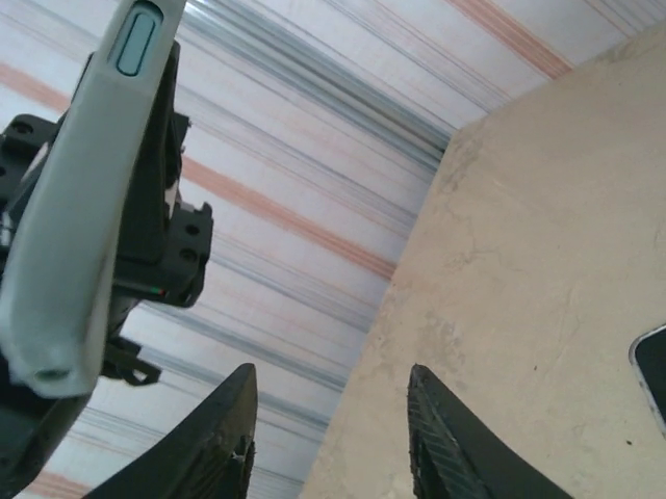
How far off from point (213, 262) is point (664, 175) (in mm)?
590

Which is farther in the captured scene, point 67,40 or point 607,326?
point 67,40

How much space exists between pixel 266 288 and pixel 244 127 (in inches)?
11.00

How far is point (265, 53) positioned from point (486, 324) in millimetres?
571

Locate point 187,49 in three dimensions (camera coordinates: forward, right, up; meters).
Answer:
(0.678, -0.238, 0.330)

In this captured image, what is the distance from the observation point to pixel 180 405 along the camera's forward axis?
663mm

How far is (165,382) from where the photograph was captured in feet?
2.157

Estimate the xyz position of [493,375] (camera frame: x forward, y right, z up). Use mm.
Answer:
(386, 154, -122)

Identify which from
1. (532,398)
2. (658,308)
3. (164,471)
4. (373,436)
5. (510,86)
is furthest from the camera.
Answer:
(510,86)

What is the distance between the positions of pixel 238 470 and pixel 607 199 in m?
0.394

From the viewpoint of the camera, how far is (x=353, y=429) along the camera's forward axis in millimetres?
581

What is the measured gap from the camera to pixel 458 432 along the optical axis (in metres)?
0.069

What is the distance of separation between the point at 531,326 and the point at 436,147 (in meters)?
0.484

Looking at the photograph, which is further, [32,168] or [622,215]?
[622,215]

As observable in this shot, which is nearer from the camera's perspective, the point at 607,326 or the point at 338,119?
the point at 607,326

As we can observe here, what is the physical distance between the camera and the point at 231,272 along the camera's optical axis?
691 mm

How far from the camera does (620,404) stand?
271 millimetres

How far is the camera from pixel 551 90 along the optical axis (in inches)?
20.39

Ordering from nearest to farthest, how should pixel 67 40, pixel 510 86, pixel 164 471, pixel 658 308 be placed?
pixel 164 471, pixel 658 308, pixel 510 86, pixel 67 40

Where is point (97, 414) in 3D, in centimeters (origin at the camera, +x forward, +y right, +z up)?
(62.9, -36.1, -25.9)

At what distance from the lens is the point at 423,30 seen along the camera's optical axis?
549mm

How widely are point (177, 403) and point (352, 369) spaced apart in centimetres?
30.1

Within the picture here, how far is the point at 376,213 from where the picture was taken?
2.504 ft
